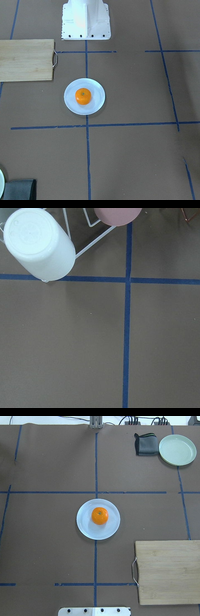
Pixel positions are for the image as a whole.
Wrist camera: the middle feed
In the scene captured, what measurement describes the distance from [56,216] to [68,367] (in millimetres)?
280

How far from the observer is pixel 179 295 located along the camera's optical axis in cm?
35.9

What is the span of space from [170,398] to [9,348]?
0.309 metres

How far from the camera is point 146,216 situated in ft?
1.183

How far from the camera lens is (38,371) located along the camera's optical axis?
35.3cm

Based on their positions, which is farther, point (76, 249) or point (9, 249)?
point (76, 249)

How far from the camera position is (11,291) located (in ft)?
1.163

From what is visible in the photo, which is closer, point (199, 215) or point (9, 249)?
point (9, 249)

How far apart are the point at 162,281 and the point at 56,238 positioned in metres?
0.227

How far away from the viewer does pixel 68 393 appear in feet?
1.158

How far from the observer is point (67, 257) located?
24.3cm

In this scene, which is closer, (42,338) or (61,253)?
(61,253)

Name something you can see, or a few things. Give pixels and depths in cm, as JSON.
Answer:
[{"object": "white cup", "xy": [40, 243], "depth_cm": 19.6}]

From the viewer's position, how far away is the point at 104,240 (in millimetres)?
359

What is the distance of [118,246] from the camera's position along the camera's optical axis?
0.359 m

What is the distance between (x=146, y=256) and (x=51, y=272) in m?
0.193

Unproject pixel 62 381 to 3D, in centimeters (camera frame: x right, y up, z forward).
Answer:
(-6.8, -13.5, 35.3)

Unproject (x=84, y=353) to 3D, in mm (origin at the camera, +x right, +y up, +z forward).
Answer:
(-29, -84, 355)
